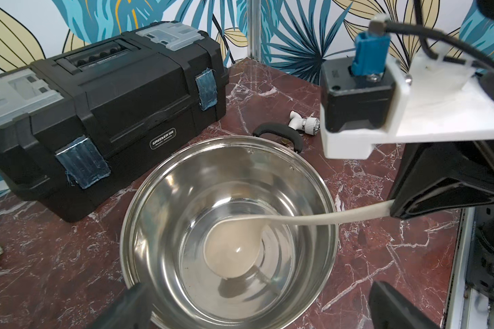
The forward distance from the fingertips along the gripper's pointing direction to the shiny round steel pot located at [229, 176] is 28cm.
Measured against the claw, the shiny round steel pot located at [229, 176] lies left.
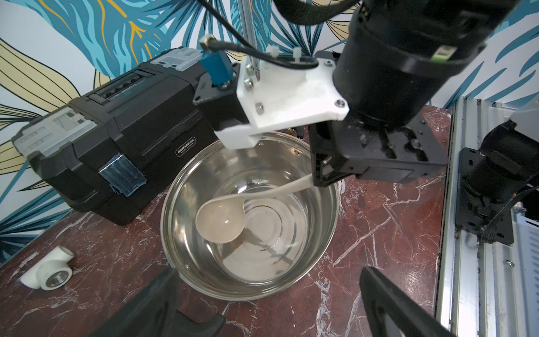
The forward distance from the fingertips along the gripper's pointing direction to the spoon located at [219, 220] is 19cm.
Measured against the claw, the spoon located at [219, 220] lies left.
